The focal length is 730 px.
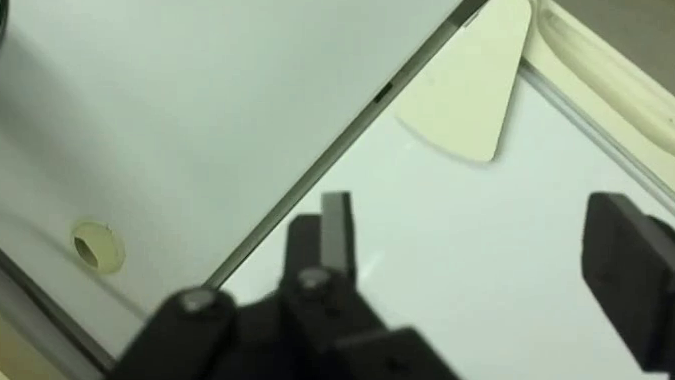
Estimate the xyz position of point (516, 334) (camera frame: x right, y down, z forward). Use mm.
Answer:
(130, 105, 538)

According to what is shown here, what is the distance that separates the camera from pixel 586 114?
1.582 ft

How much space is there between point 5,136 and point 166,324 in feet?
2.826

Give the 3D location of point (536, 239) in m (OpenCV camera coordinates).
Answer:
(0.138, 0.034, 0.509)

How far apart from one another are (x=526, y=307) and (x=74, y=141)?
55.8 cm

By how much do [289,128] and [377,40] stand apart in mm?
130

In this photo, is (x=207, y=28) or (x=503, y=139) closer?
(x=503, y=139)

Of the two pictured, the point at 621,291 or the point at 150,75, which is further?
the point at 150,75

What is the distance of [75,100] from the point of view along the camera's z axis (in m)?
0.823

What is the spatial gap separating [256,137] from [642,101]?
39.0 cm

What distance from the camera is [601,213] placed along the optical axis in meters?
0.165

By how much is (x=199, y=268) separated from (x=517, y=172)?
0.447 meters

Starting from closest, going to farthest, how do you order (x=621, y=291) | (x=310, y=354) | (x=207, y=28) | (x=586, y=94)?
(x=310, y=354), (x=621, y=291), (x=586, y=94), (x=207, y=28)

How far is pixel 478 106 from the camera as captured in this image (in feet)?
1.625

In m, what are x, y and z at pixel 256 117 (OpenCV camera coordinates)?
(-0.082, -0.074, 0.744)

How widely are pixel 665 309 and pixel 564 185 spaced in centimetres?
36.8

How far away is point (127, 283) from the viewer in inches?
34.94

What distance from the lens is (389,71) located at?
2.210ft

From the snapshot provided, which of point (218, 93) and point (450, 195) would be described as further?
point (218, 93)

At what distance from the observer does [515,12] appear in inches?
18.49

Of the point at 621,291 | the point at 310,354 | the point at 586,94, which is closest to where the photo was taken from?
the point at 310,354

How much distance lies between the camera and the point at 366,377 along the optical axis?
94 millimetres

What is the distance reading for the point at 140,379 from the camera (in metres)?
0.098
